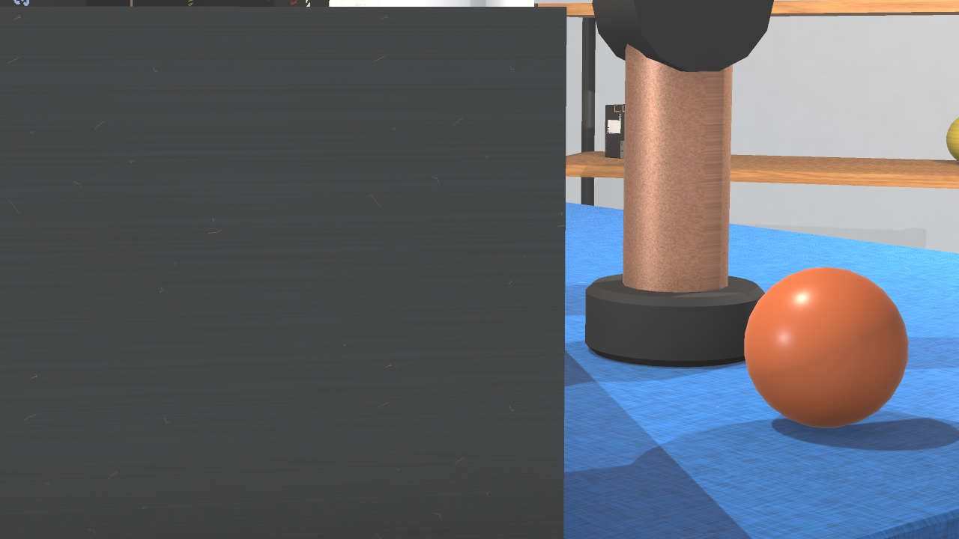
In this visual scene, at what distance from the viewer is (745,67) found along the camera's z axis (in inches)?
154.18

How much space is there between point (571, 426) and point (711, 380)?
0.112m

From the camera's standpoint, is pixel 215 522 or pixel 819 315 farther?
pixel 819 315

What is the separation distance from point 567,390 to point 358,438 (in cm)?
25.5

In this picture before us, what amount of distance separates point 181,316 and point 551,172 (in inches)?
4.66

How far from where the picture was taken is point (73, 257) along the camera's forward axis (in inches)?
17.55

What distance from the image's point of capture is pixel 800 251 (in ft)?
3.848

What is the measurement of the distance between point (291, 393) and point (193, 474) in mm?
38

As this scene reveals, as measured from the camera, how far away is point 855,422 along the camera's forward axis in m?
0.628

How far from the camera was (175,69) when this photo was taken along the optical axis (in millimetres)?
442

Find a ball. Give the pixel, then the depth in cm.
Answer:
[826, 347], 60.5 cm

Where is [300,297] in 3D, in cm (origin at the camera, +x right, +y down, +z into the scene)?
(-5.3, 0.8, 45.7)

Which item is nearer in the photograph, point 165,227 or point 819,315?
point 165,227

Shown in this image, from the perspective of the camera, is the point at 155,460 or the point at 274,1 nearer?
the point at 155,460

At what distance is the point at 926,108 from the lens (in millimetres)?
3768

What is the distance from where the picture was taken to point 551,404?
473 millimetres

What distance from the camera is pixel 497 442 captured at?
1.549 ft

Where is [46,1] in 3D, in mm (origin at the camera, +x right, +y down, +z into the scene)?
(-153, -95, 543)
